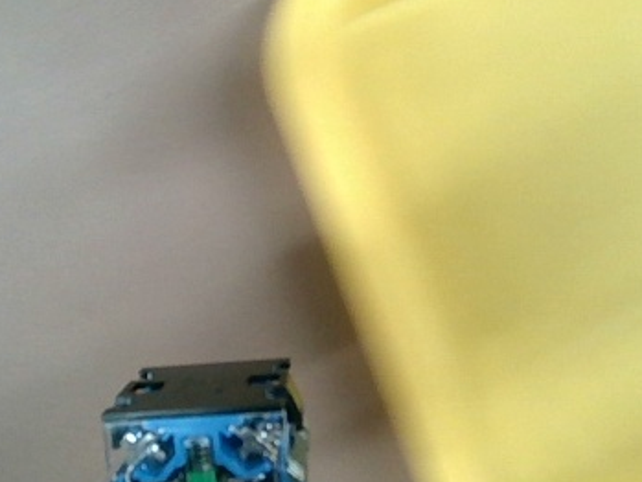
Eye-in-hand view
Looking through the camera, the yellow tray at 611,286 is about 10 in away.
The image puts the point at 339,89 at a depth of 9 in.
Of the point at 227,429 and the point at 499,175, the more remote from the camera is the point at 499,175.
In camera coordinates, the point at 21,438 has a depth of 9 in.
The image puts the point at 617,4 at a depth of 10 in.
The depth of the point at 396,409 is 10 in.
In camera coordinates, the point at 273,308 has a depth of 10 in.
